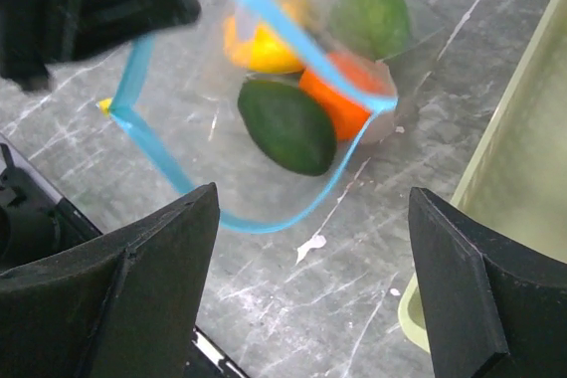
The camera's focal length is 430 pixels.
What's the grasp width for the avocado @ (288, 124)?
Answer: Approx. 2.1in
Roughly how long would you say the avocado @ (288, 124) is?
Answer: Approx. 3.5in
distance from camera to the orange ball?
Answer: Approx. 13.3in
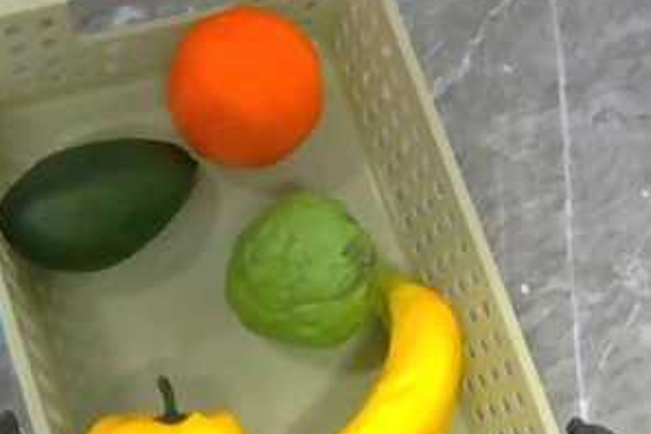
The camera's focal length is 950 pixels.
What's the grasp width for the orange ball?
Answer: Approx. 2.9in
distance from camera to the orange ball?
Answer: Approx. 17.1in
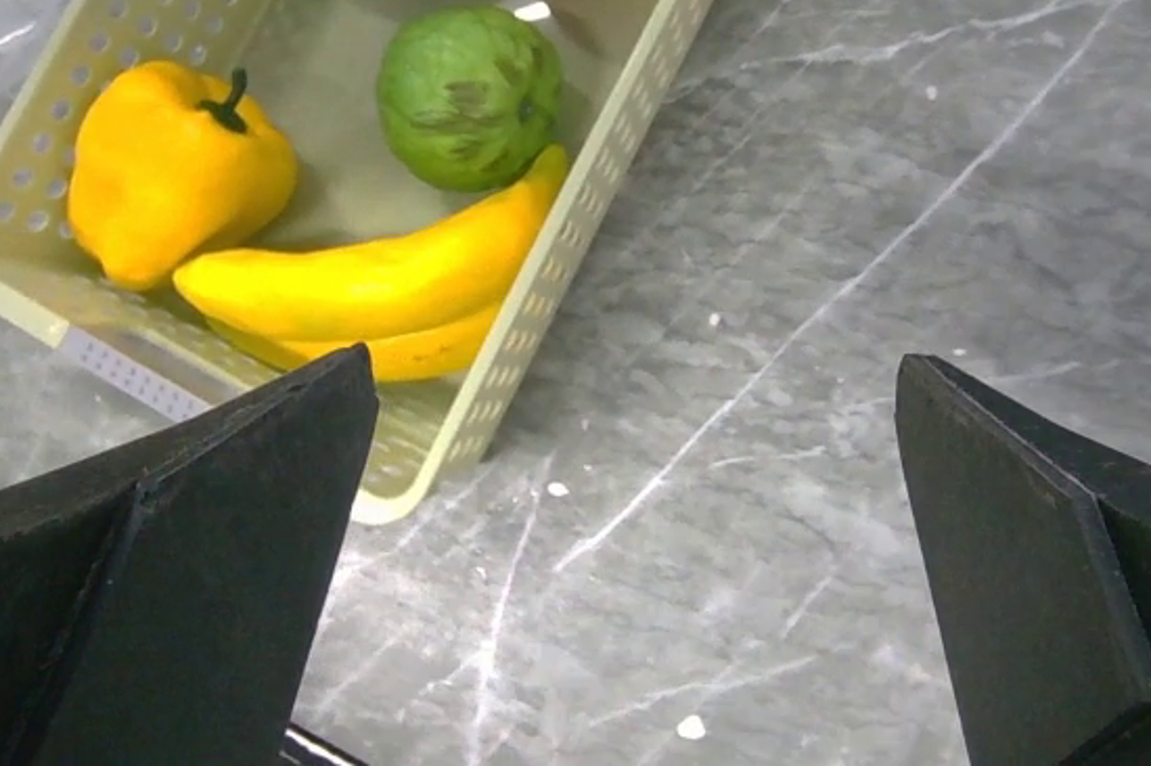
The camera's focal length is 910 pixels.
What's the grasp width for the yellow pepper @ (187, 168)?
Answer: Approx. 3.3in
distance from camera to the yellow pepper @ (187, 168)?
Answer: Approx. 13.2in
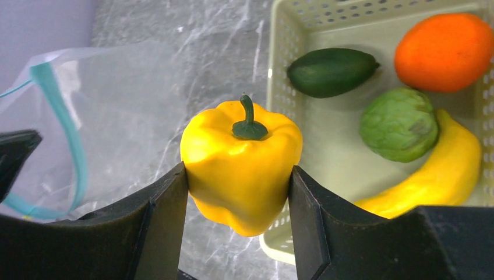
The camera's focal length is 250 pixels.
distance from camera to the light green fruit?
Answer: Approx. 8.9in
